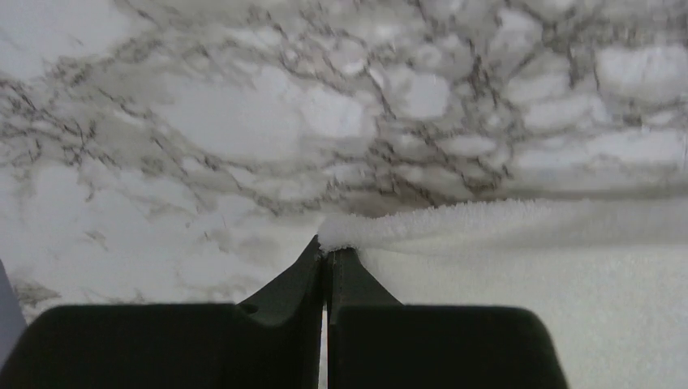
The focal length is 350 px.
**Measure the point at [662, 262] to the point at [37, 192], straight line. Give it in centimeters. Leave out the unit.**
35.5

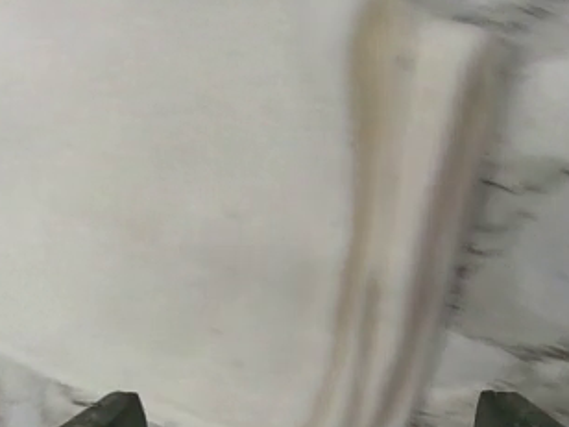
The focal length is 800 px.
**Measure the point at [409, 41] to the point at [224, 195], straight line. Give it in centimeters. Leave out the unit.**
7.4

